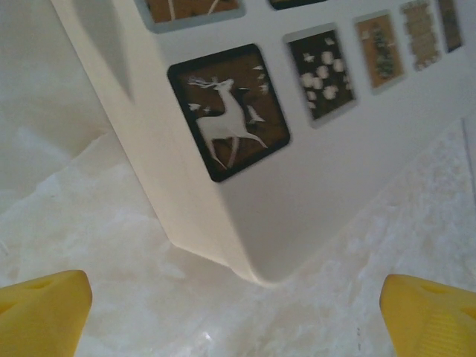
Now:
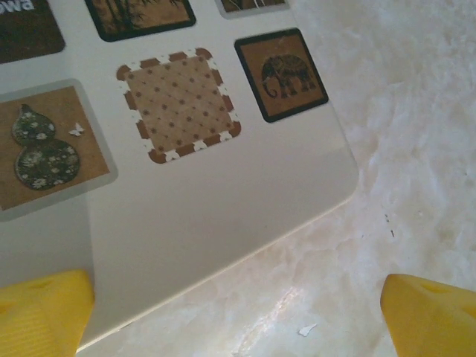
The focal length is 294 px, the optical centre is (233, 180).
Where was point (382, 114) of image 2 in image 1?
[377, 233]
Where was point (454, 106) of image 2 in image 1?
[426, 236]
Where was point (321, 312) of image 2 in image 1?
out of view
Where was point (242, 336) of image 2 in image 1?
out of view
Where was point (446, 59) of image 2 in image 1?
[430, 194]
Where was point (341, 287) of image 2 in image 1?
out of view
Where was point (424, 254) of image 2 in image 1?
out of view
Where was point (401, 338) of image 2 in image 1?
on the gripper
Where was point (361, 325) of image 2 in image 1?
out of view
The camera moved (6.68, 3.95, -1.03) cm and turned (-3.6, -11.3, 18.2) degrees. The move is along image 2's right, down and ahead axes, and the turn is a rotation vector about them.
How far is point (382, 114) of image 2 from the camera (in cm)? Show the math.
Same point in image 1: (377, 233)
Lens distortion: small
Corrected for the turn = (377, 233) rotated by (3.6, 11.3, -18.2) degrees = (464, 157)
Shift in x = 464 - 382 = 82 px
Pixels from centre = 464 - 233 = 231 px
Depth = (focal length * move right - pixels from centre * move ahead) / shift = (294 * 6.68 - 231 * (-1.03)) / 82 = (1963.92 - (-237.93)) / 82 = 2201.85 / 82 = 26.9 cm
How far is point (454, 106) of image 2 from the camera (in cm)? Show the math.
Same point in image 1: (426, 236)
Lens distortion: small
Corrected for the turn = (426, 236) rotated by (3.6, 11.3, -18.2) degrees = (528, 142)
Shift in x = 528 - 454 = 74 px
Pixels from centre = 528 - 233 = 295 px
Depth = (focal length * move right - pixels from centre * move ahead) / shift = (294 * 6.68 - 295 * (-1.03)) / 74 = (1963.92 - (-303.85)) / 74 = 2267.77 / 74 = 30.6 cm
